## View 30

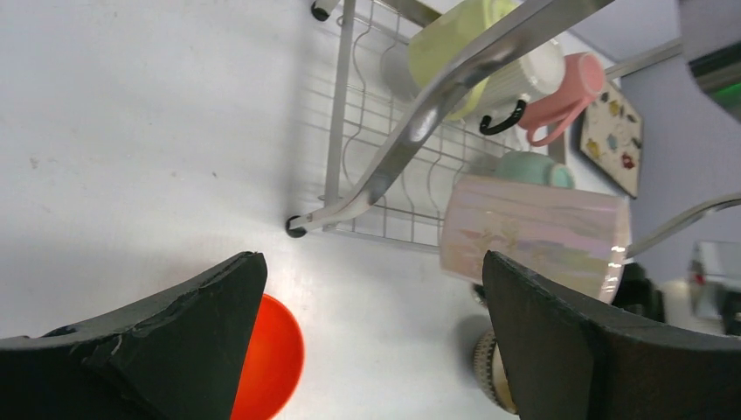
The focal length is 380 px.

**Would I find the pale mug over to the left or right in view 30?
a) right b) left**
a

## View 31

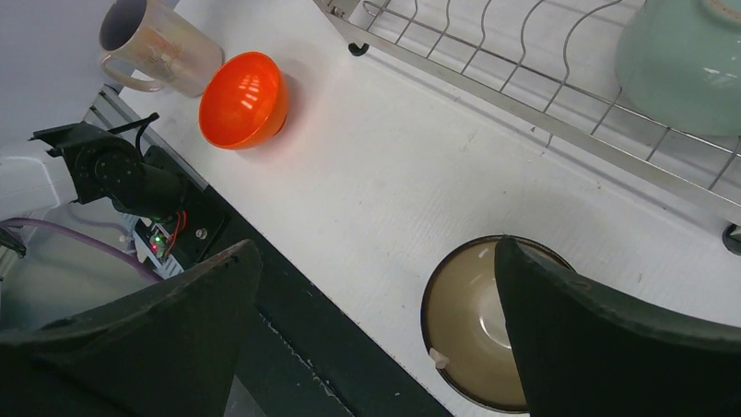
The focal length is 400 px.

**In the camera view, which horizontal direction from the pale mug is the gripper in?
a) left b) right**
b

